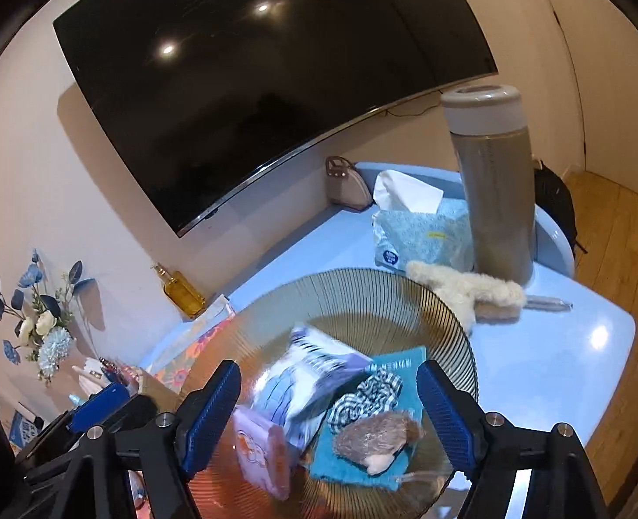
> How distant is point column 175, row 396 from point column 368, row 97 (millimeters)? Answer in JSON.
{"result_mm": 562}
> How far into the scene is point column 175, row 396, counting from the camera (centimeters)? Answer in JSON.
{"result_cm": 24.2}
